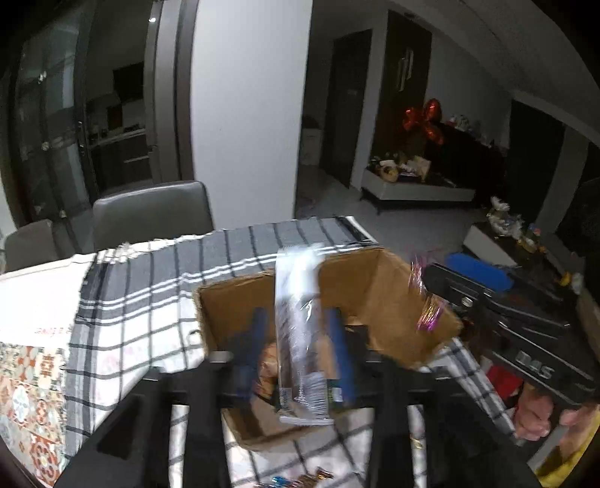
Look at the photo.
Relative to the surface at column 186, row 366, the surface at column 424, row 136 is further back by 1.769 metres.
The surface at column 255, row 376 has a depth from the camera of 0.077 metres.
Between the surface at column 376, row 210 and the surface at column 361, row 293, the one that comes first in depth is the surface at column 361, row 293.
